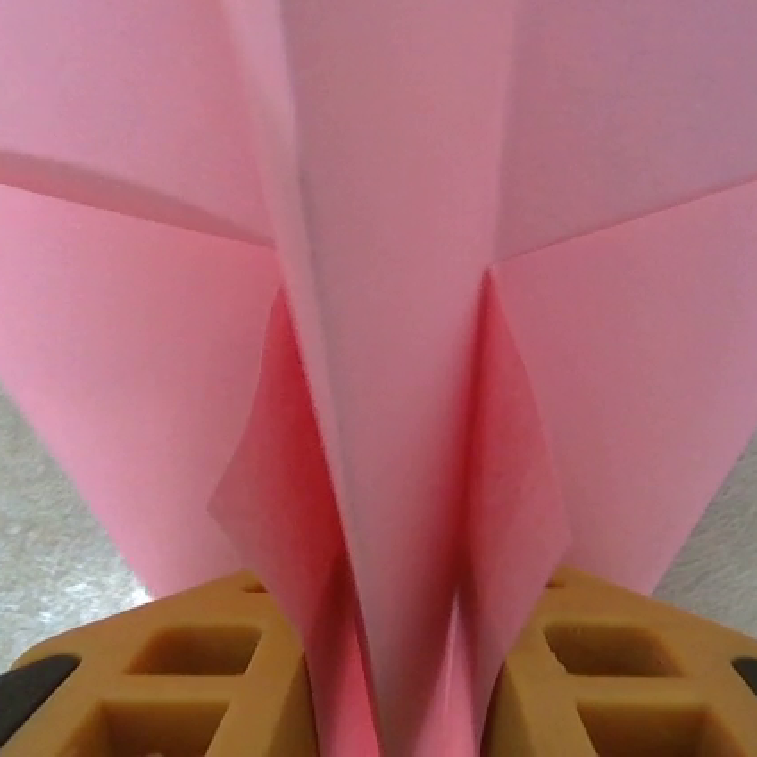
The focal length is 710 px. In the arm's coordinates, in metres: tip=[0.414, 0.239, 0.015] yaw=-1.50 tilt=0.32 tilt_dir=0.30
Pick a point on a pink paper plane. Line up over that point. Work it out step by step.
Pink paper plane: pixel (406, 222)
Going straight down, the gripper lands at: (406, 577)
Offset right in the picture ≈ 0.001 m
Offset up in the picture ≈ 0.047 m
Picture right, in the arm's axes = (cos(yaw), sin(yaw)) = (cos(-1.50), sin(-1.50)) = (0.071, -0.997)
Picture up, in the arm's axes = (-sin(yaw), cos(yaw)) = (0.997, 0.071)
Move = offset right * picture right + offset up * picture up = 0.001 * (0.071, -0.997) + 0.047 * (0.997, 0.071) = (0.047, 0.002) m
Goal = tip + move = (0.414, 0.239) + (0.047, 0.002) = (0.461, 0.241) m
Distance to move = sqrt(0.047^2 + 0.002^2) = 0.047 m
Lined up before moving (within 0.02 m)? 0.047 >= 0.02, so no
